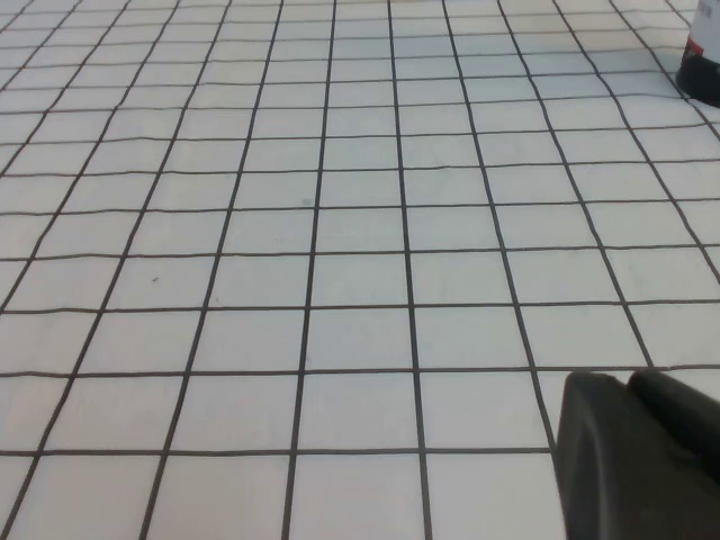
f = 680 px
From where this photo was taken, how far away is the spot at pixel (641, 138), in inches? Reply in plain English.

The distance between the lens and the spot at pixel (641, 138) is 16.8 inches.

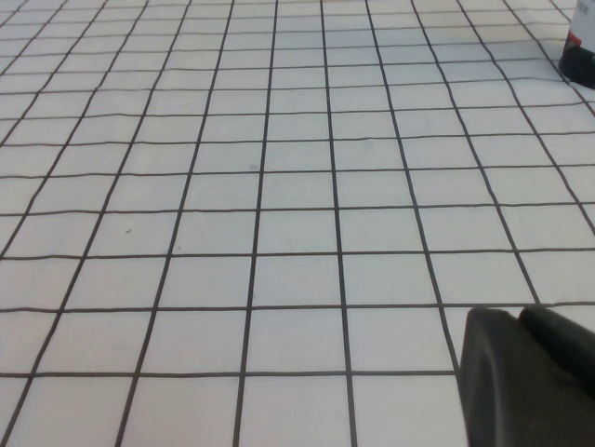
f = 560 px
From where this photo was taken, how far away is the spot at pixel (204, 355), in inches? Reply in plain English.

The distance between the lens and the spot at pixel (204, 355) is 10.9 inches.

